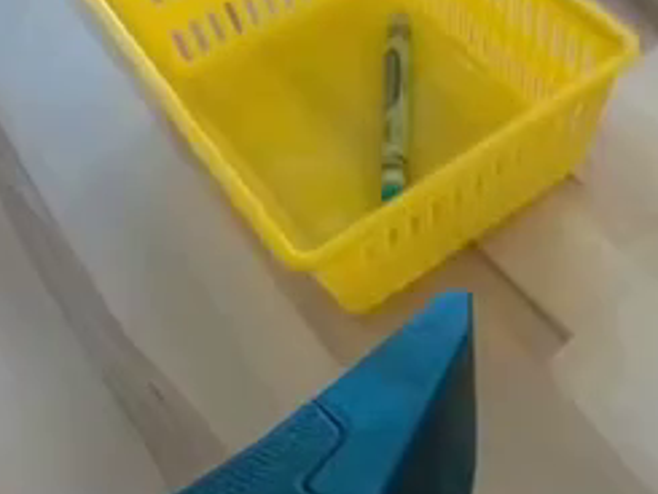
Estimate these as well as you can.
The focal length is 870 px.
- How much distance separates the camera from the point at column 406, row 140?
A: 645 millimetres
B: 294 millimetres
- B
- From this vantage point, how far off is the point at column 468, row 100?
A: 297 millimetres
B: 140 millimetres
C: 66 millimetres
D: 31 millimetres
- A
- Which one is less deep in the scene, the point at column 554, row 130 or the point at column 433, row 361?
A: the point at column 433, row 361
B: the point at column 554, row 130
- A
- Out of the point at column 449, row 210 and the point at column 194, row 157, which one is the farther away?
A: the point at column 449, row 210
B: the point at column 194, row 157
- B
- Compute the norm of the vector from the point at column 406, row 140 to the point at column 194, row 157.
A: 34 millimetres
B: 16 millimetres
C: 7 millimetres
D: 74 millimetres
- D
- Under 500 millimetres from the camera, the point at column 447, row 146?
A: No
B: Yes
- B
